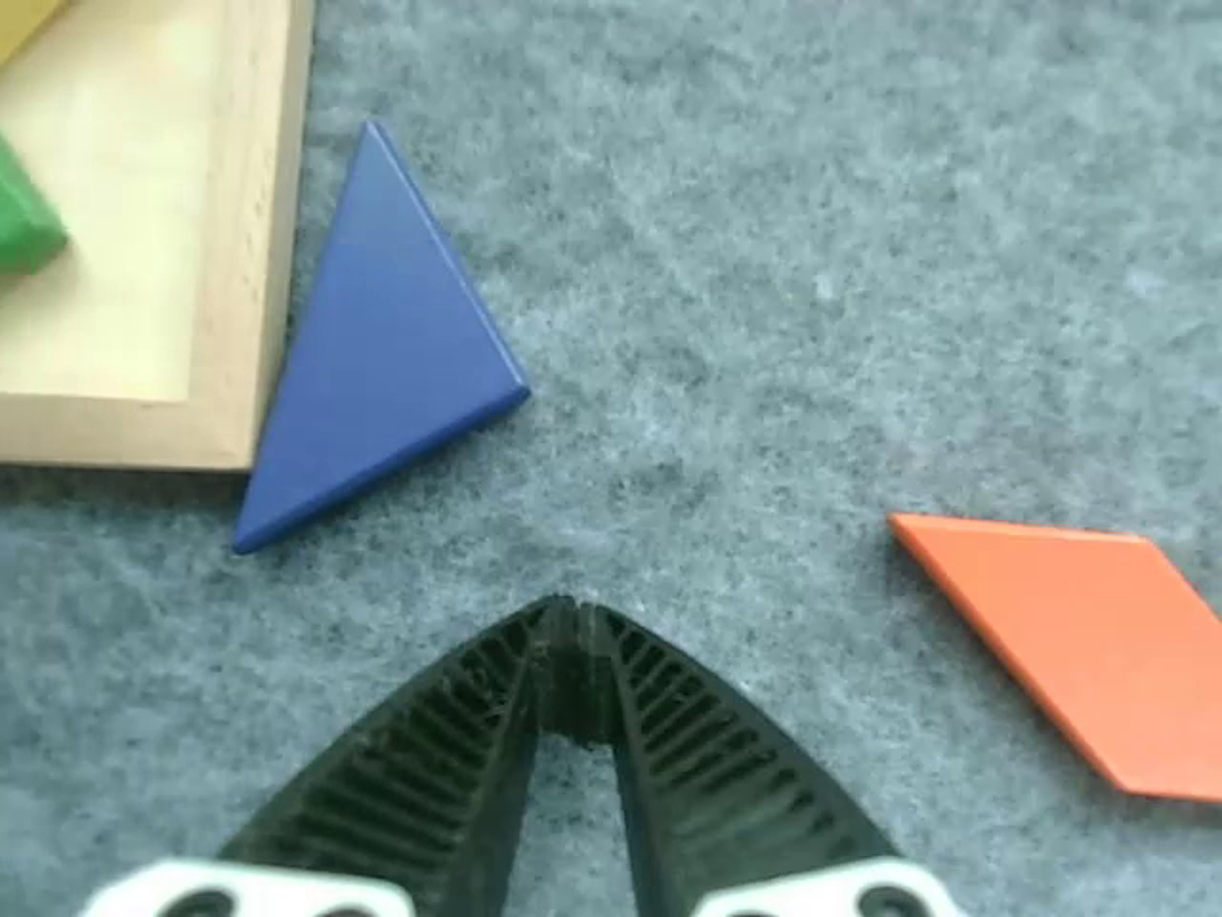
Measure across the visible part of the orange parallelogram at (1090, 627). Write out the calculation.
Real span ≈ 2.7 cm
Opposite edges: (1023, 687), (1169, 560)
Span in pixels = √((1169 − 1023)² + (687 − 560)²) = 194 px
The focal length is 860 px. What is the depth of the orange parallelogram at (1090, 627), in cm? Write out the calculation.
Depth = focal length × real span / span in pixels = 860 × 2.7 / 194 = 12.0 cm
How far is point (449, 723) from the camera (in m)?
0.099
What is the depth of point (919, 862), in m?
0.126
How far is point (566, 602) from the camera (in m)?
0.123
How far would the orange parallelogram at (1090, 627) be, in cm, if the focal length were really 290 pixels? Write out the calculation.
Depth = focal length × real span / span in pixels = 290 × 2.7 / 194 = 4.0 cm
